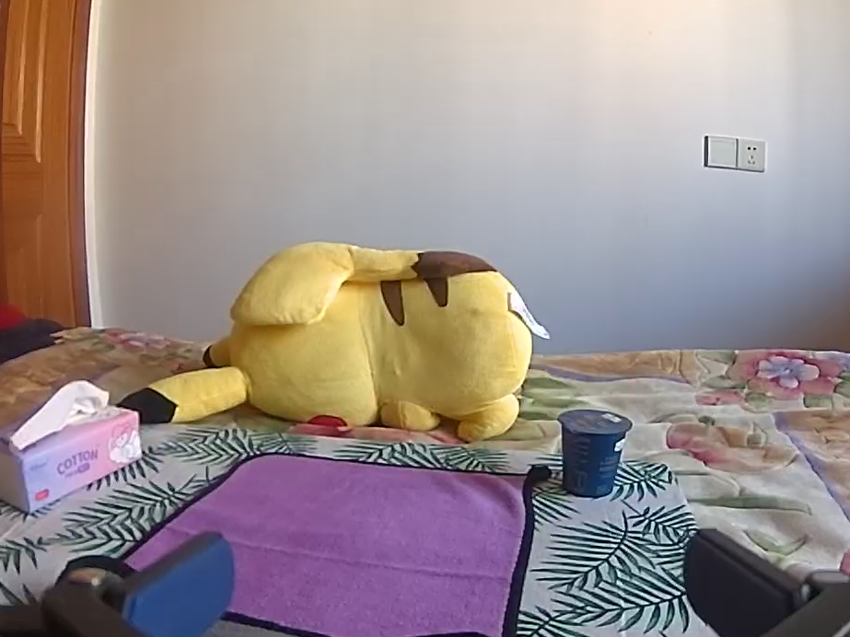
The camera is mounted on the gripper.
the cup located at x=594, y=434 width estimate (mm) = 51
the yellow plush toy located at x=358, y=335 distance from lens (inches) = 31.4
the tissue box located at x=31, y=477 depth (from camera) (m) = 0.488
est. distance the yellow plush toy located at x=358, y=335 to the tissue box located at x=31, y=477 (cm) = 41.3
